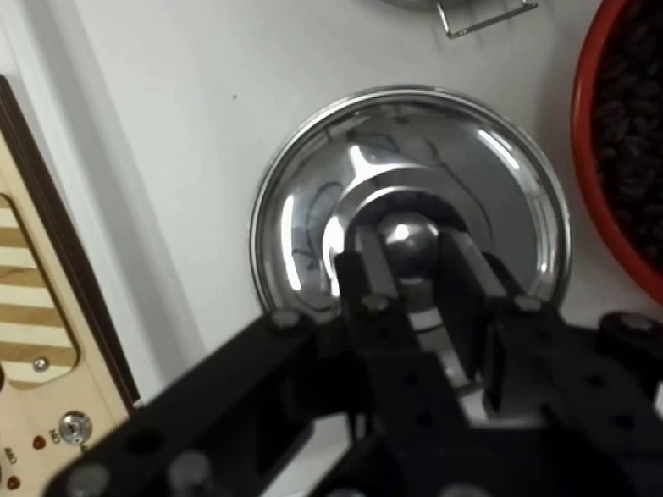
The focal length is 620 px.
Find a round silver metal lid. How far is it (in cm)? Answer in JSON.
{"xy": [407, 164], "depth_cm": 18.4}
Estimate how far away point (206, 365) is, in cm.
10.6
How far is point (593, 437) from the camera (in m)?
0.086
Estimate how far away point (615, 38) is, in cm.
24.1
